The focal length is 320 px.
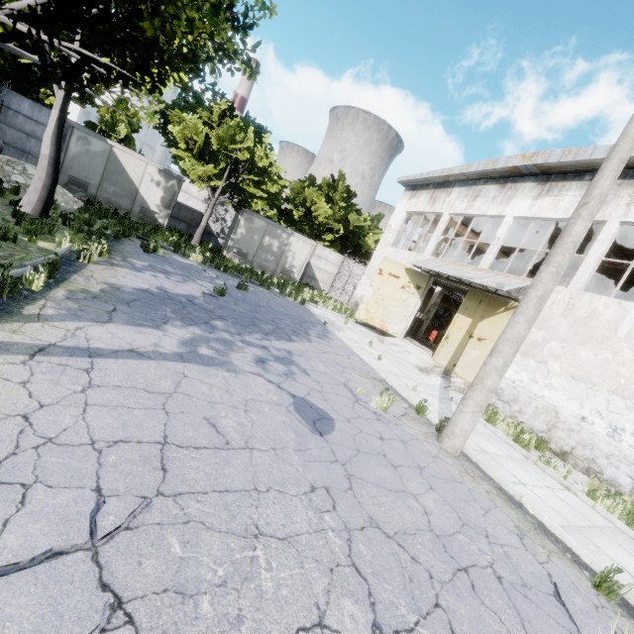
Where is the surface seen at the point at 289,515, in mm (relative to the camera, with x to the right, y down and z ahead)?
(-275, 2007, 3203)

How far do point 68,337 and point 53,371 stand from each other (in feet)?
3.18

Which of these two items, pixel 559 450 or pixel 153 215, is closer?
pixel 559 450

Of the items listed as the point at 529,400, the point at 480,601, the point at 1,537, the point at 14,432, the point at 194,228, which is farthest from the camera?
the point at 194,228

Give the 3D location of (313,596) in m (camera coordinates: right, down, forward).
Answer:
(-0.03, 2.24, 2.54)

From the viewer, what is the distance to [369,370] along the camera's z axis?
1001 cm

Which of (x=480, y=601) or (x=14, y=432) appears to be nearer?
(x=14, y=432)

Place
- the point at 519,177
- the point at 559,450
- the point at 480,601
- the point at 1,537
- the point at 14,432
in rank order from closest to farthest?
1. the point at 1,537
2. the point at 14,432
3. the point at 480,601
4. the point at 559,450
5. the point at 519,177

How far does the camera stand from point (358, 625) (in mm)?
2482

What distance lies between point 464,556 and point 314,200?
2663cm

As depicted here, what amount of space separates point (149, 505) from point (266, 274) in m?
18.0

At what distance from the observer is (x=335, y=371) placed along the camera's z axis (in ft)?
27.4

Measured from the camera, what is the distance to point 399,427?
22.0ft

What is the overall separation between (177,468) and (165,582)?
107 cm

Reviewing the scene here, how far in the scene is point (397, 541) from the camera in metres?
3.53

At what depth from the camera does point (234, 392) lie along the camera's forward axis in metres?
5.02

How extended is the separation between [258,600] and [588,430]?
11.7m

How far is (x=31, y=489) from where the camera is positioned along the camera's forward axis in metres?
2.36

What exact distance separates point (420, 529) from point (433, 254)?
23.7 m

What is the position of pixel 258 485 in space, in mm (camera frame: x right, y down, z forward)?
(-630, 1807, 3391)

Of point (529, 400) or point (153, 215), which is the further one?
point (153, 215)

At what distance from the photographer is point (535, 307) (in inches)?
241

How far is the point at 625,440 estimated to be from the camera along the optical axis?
29.8 ft
